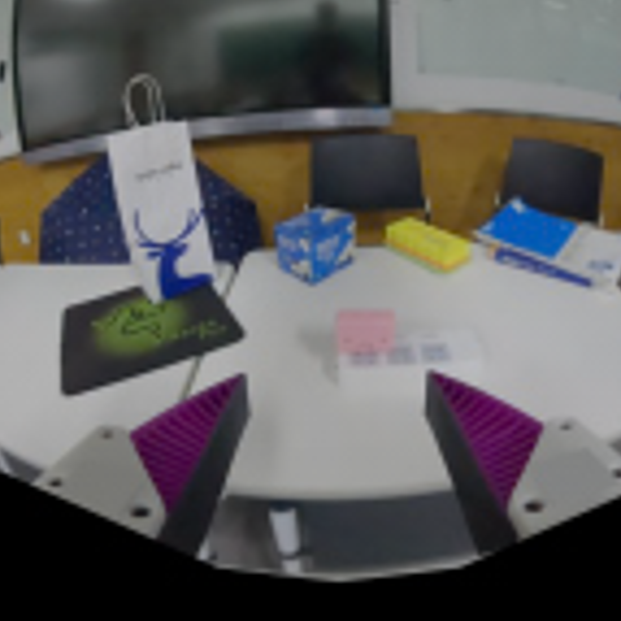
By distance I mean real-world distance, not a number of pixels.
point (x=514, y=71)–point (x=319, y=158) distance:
102.1 cm
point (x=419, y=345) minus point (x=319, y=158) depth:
-88.6 cm
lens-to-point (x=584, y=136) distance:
141.5 cm
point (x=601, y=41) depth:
108.3 cm
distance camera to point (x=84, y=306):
61.2 cm
